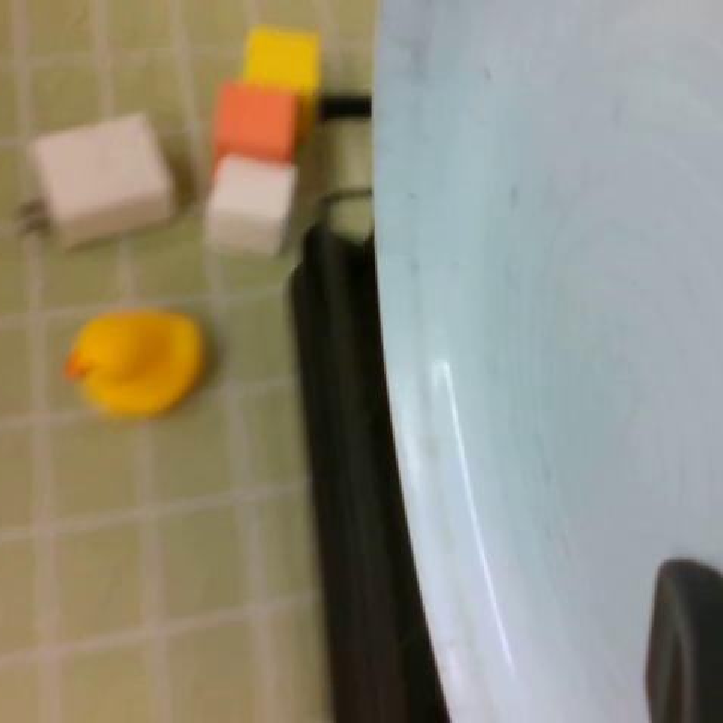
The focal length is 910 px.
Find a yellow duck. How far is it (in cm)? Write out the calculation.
Pixel: (134, 360)
Opposite edges: (67, 363), (202, 363)
Size in the image = 202 - 67 = 135 px
Physical size ≈ 5.5 cm
Distance = focal length · physical size / size in the image = 910 · 5.5 / 135 = 37.1 cm
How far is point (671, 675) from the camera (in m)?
0.103
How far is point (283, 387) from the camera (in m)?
0.418
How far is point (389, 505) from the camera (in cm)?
38.3
